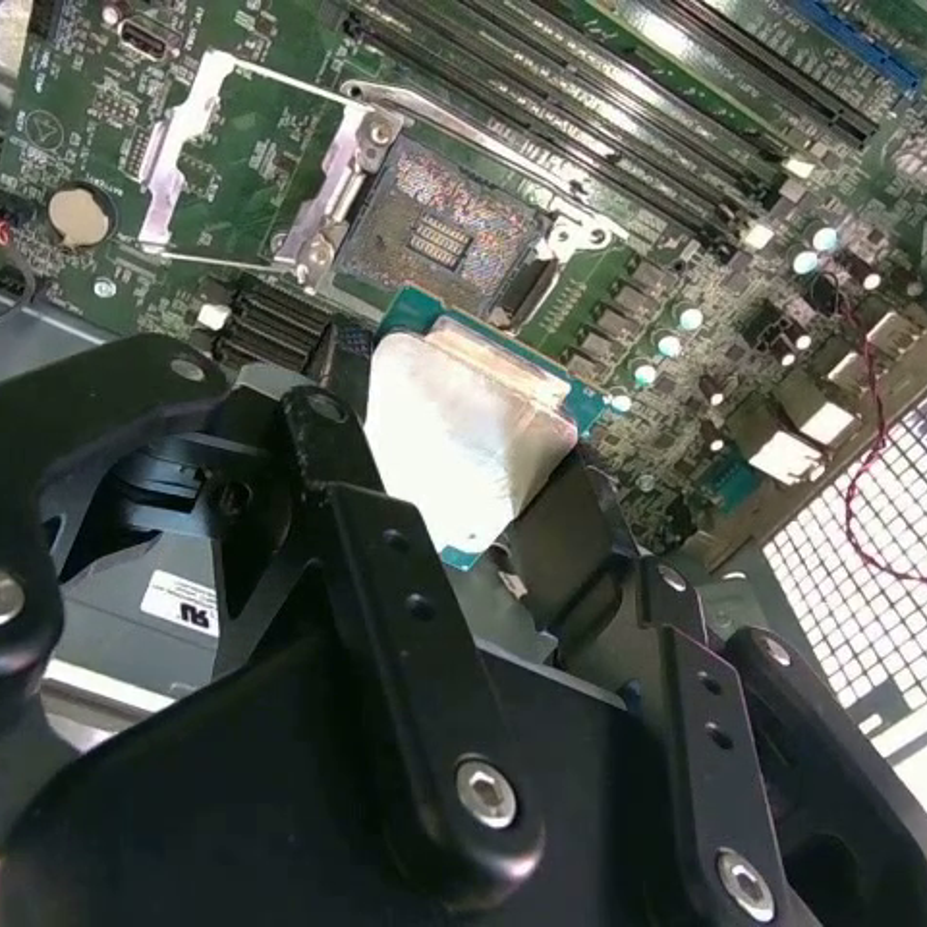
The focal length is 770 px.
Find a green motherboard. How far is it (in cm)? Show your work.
Location: (671, 192)
Edge pixels: (39, 275), (918, 275)
Size in the image = 918 - 39 = 879 px
True size ~ 31.3 cm
Distance = focal length * true size / size in the image = 770 * 31.3 / 879 = 27.4 cm
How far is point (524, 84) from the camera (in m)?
0.23
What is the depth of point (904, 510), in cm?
24.6
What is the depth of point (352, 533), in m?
0.08
